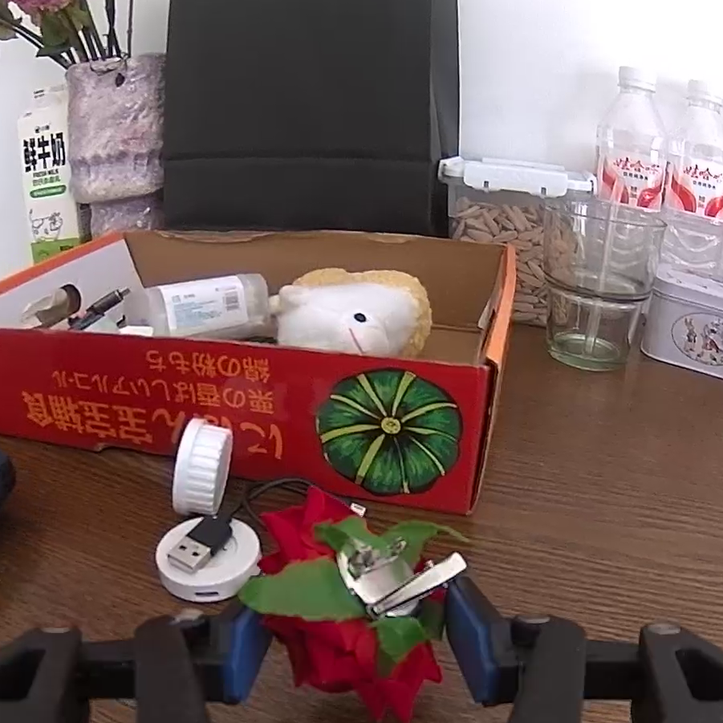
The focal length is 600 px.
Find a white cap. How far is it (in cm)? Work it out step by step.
Pixel: (201, 472)
Endpoints: (194, 514), (209, 422)
Span in the image = sqrt((209 - 194)**2 + (514 - 422)**2) = 93 px
Actual span ~ 3.8 cm
Depth = focal length * actual span / span in the image = 600 * 3.8 / 93 = 24.5 cm
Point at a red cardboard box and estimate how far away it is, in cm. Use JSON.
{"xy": [357, 424], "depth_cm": 24.3}
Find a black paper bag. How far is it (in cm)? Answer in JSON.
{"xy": [312, 62], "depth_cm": 40.7}
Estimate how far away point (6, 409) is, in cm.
29.7
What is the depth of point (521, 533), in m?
0.24
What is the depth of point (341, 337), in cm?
30.1
